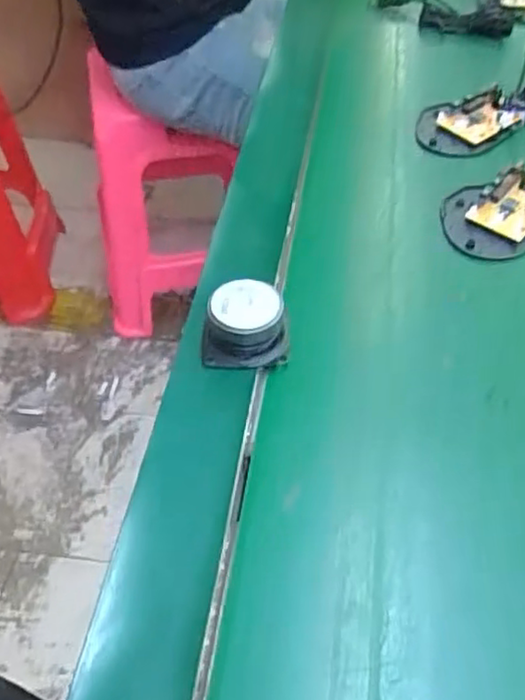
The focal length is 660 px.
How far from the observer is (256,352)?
0.385 m

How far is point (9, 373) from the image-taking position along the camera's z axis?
1.326m

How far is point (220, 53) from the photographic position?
0.950 m

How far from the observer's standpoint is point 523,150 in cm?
51.7

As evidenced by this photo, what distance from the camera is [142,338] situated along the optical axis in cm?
138.3

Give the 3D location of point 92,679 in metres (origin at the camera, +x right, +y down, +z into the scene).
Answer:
(-0.071, 0.138, 0.279)

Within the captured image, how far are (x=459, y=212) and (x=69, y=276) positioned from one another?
1.122 m

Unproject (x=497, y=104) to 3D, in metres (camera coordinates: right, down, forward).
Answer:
(0.204, -0.213, 0.561)

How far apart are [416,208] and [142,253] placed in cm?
86.4

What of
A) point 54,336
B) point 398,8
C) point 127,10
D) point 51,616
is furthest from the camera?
point 54,336

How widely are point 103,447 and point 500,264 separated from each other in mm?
932

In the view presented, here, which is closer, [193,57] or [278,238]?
[278,238]

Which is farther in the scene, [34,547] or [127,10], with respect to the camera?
[34,547]

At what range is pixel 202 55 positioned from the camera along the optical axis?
0.952 m

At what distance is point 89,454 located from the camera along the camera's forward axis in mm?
1212

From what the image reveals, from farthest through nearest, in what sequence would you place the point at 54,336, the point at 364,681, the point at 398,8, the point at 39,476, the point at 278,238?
1. the point at 54,336
2. the point at 39,476
3. the point at 398,8
4. the point at 278,238
5. the point at 364,681

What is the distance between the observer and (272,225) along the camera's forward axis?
0.478 meters

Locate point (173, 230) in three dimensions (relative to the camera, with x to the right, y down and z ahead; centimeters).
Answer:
(-21.2, -29.0, 161.0)

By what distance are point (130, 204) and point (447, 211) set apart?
2.756ft

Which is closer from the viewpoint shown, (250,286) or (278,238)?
(250,286)

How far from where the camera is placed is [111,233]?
1.269 meters

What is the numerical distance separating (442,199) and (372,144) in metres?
0.119

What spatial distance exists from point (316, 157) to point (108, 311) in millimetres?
906
